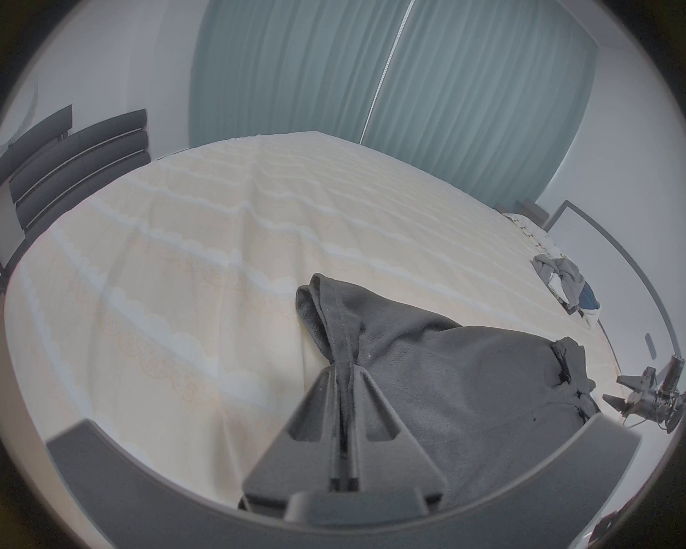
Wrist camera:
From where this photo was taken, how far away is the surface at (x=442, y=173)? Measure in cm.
approx. 123.8 centimetres
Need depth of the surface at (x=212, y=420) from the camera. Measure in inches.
approx. 2.7 inches
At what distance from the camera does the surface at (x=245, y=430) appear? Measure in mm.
approx. 71 millimetres
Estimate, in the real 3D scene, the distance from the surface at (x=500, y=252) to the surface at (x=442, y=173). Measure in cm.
approx. 117.0 centimetres
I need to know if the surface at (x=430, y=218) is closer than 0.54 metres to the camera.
yep
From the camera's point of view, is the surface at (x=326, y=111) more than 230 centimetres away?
nope
